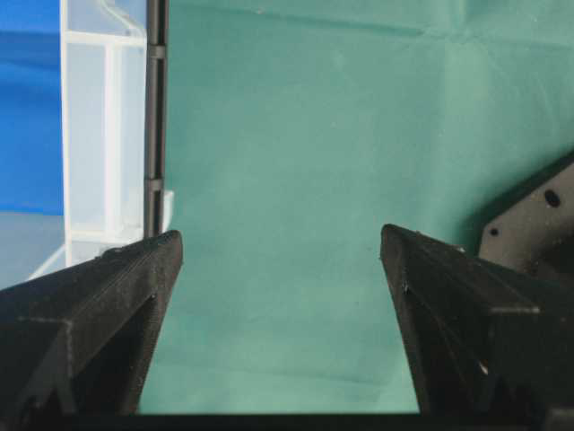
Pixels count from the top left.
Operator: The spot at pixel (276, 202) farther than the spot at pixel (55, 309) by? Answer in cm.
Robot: About 28.5 cm.
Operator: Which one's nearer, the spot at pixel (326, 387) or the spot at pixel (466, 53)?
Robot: The spot at pixel (466, 53).
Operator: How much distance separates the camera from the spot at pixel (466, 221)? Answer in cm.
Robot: About 38.3 cm.
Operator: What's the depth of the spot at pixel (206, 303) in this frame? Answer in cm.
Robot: About 40.2 cm.
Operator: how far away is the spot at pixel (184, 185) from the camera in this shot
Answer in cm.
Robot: About 37.5 cm.
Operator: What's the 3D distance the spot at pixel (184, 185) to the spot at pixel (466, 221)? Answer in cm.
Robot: About 18.6 cm.
